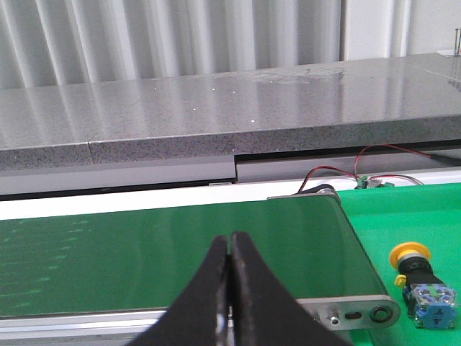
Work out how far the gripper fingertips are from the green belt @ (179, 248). about 223 mm
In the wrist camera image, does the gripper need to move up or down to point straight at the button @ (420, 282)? down
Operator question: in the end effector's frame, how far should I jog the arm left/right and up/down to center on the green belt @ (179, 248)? 49 mm to the left, 117 mm down
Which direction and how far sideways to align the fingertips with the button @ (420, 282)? 166 mm to the right
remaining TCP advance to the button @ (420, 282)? about 164 mm
